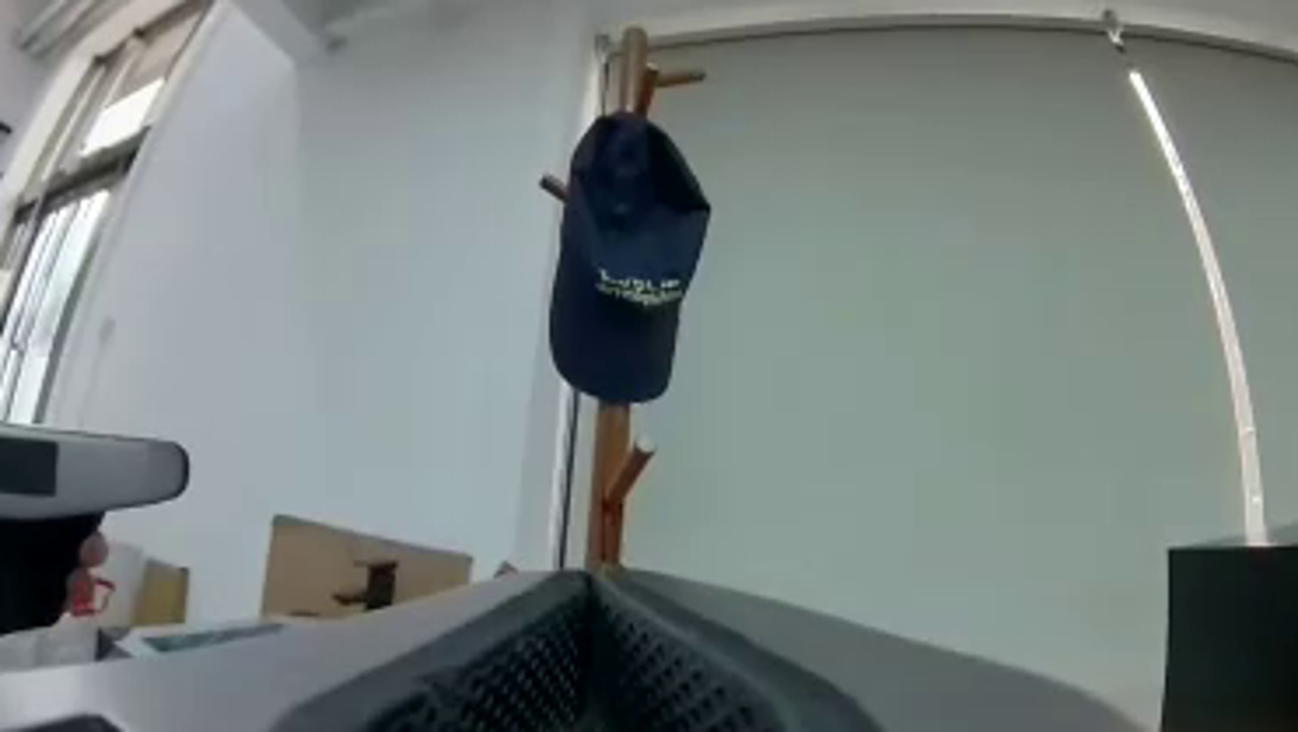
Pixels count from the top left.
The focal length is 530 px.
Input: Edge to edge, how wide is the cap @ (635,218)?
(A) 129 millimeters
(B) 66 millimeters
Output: (A)
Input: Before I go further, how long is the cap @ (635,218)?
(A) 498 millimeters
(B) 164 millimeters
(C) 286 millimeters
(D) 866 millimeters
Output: (C)
